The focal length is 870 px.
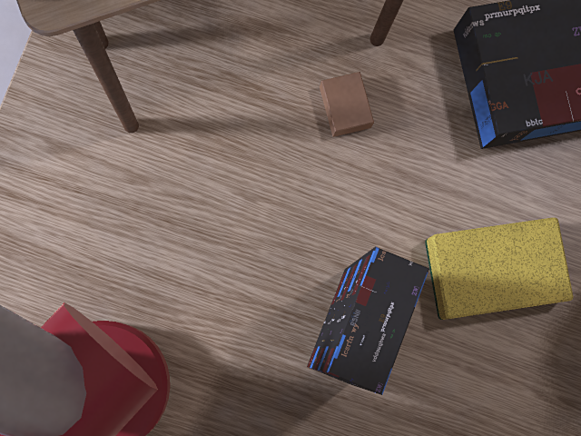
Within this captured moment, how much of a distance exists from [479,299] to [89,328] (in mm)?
341

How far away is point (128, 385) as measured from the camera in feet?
1.709

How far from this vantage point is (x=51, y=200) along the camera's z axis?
75.3cm

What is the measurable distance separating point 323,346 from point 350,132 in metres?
0.207

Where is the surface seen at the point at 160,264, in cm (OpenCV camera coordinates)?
(-11.3, 4.0, 75.0)

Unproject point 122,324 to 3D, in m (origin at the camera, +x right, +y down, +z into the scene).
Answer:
(-0.138, 0.087, 0.709)

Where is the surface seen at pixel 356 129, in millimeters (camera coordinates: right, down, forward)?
(58, -78, 768)

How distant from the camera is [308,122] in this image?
2.548ft

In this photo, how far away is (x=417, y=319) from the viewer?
0.756 metres

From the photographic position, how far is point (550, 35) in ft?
2.440

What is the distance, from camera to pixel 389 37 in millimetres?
793

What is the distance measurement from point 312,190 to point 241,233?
0.074 m

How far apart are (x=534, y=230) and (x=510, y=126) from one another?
91 mm

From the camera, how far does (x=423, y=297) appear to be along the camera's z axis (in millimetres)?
760

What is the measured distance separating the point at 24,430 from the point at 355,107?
1.335ft

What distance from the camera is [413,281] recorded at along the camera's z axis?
585 millimetres

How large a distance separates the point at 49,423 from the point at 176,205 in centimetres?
30.0

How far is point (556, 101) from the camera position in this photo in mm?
735
